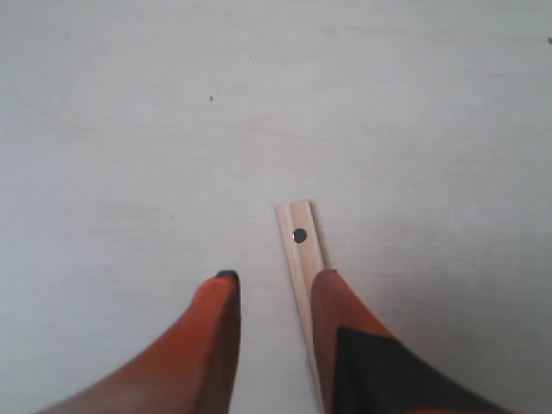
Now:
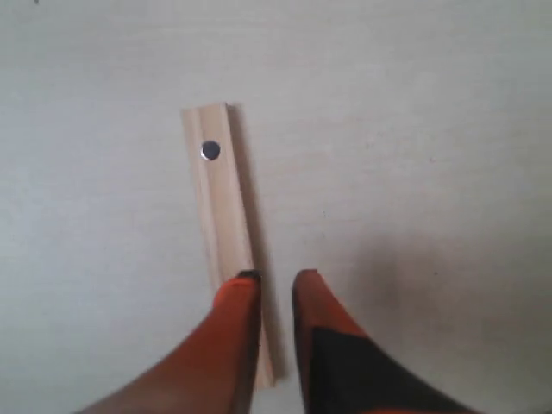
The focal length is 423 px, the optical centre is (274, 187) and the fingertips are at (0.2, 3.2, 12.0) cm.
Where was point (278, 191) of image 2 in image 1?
[357, 271]
